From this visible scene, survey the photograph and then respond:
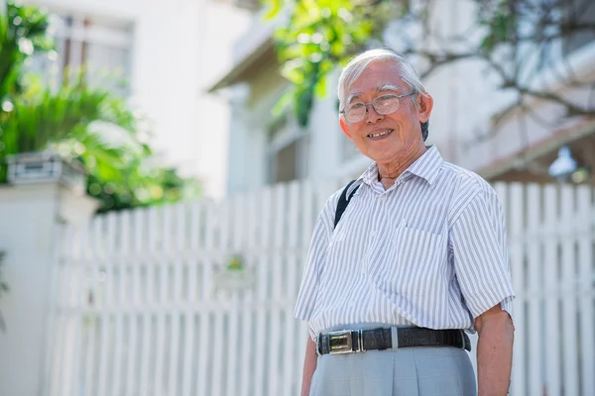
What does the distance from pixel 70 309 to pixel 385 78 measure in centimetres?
454

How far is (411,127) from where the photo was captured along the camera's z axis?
2.72 m

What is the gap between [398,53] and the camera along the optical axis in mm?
2789

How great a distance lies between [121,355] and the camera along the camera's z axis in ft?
21.5

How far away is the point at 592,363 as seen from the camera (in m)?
5.45

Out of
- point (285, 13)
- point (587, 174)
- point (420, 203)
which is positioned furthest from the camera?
point (285, 13)

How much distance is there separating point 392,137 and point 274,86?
33.6 ft

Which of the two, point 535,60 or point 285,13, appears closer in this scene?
point 535,60

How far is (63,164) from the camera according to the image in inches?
264

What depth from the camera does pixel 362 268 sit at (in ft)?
8.72

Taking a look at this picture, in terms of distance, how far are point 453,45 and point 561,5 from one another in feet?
5.31

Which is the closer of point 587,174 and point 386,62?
point 386,62

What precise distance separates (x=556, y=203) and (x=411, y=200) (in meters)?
3.29

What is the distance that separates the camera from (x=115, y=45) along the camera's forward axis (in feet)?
55.6

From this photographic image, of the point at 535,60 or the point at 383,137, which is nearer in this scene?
the point at 383,137

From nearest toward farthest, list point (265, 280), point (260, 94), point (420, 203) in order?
1. point (420, 203)
2. point (265, 280)
3. point (260, 94)

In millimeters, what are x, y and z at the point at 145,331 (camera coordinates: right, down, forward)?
(-1051, 921, 6496)

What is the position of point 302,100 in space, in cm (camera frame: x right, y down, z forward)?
(4, -68, 657)

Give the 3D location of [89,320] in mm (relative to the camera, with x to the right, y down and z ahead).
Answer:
(-1474, 869, 6680)

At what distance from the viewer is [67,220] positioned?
22.5 feet

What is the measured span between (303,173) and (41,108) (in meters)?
5.52

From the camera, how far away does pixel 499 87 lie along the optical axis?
662 cm

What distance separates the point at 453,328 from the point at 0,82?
230 inches
